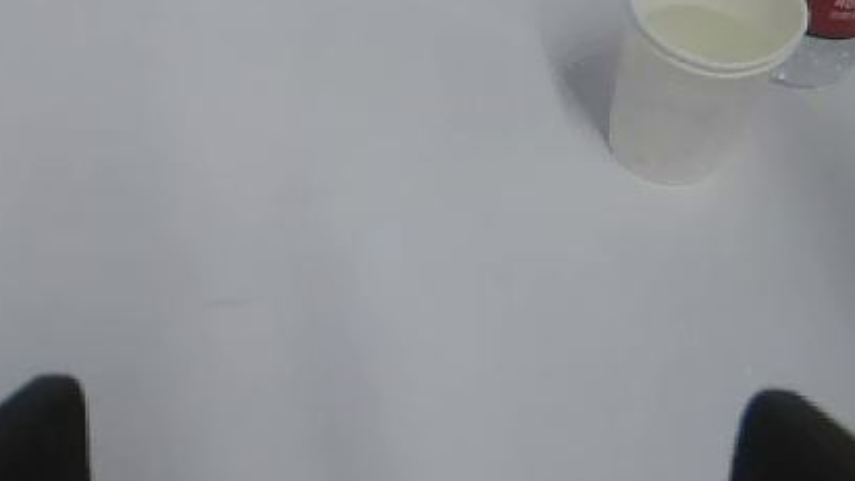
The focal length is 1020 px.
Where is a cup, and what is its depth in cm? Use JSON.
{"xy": [693, 69], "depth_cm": 40.5}
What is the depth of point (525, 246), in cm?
43.6
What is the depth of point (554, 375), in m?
0.398
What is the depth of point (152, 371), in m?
0.393
